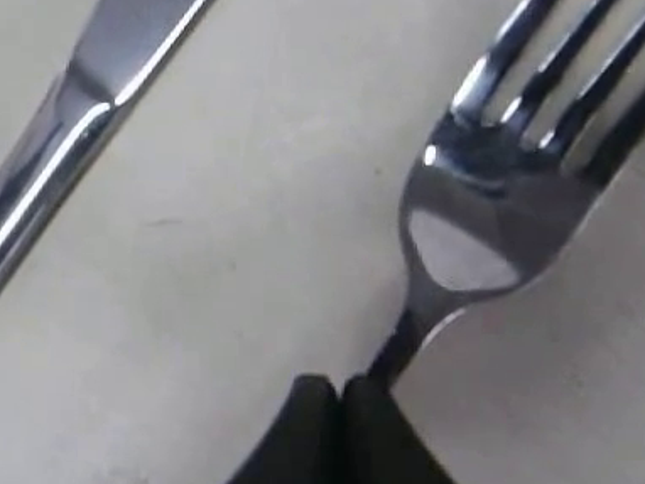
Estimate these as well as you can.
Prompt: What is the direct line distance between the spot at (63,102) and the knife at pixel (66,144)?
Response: about 0.7 centimeters

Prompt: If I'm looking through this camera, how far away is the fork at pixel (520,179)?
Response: about 12.0 centimeters

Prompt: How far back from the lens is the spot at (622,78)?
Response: about 11.7 centimeters

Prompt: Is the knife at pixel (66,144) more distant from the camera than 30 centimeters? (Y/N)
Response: N

